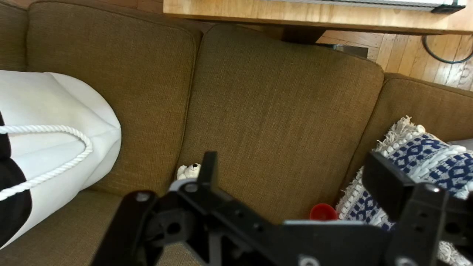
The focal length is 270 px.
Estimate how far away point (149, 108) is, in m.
0.85
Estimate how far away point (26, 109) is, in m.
0.57
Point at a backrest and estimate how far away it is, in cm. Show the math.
Location: (285, 95)
Edge pixels: (189, 104), (354, 150)
Apparent size = √((354 − 189)² + (150 − 104)²) = 171 px
Real size ≈ 52.8 cm
Depth = focal length × real size ÷ apparent size = 270 × 52.8 ÷ 171 = 83.4 cm
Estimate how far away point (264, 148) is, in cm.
83.7
